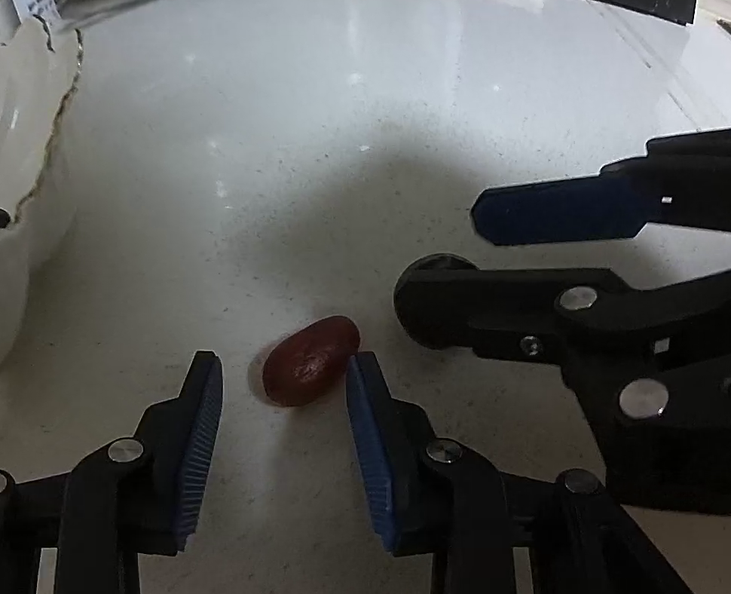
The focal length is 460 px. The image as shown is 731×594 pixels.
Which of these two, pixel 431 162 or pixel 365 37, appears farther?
pixel 365 37

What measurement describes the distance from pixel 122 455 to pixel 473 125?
20.5 centimetres

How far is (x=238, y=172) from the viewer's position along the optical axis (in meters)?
0.189

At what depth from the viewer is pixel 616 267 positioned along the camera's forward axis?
0.547ft

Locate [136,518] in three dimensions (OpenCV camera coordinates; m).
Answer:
(-0.034, 0.037, 0.062)

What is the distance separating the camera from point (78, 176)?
187 millimetres

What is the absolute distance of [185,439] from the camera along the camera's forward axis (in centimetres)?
8.1

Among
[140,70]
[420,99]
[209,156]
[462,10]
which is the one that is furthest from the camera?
[462,10]

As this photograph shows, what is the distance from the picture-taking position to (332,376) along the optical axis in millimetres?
132

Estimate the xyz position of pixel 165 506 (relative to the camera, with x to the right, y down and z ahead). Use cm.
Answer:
(-3.1, 3.6, 6.6)

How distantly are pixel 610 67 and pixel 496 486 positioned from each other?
31.2 cm

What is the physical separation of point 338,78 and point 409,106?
46mm

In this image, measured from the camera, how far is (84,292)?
0.494ft

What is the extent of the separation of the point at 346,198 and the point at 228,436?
0.335ft

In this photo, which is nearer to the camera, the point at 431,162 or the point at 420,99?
the point at 431,162

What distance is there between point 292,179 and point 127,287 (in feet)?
0.263

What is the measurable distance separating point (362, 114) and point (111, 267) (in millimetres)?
137

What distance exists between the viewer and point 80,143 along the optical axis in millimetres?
202

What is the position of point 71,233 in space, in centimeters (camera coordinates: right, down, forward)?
(-12.3, -2.5, 16.6)

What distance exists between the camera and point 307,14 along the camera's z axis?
0.956ft

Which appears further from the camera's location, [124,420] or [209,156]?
[209,156]

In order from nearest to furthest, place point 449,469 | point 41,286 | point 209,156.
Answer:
point 449,469
point 41,286
point 209,156

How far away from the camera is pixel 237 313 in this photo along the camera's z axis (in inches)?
5.92
